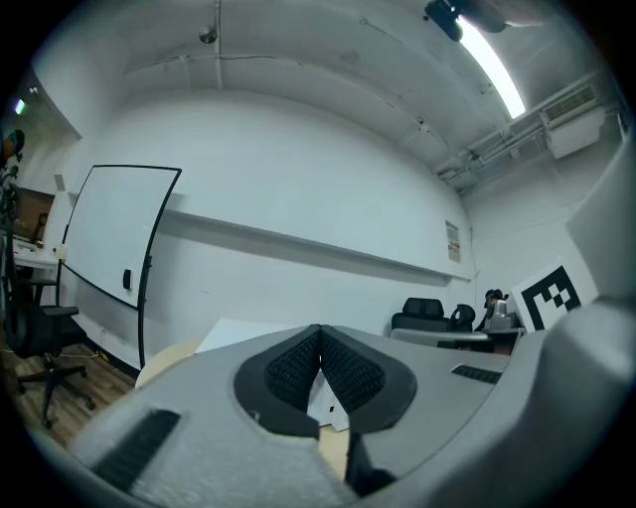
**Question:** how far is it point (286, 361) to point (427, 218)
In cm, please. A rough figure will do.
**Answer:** 200 centimetres.

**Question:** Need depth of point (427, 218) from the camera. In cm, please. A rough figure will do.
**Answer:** 151 centimetres.

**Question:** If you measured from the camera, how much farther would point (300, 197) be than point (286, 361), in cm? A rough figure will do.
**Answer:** 96 centimetres.

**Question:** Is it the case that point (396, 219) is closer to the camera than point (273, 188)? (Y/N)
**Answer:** N.

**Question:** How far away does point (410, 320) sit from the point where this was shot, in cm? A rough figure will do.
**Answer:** 104 centimetres.

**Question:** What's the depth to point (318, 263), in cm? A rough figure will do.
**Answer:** 112 centimetres.

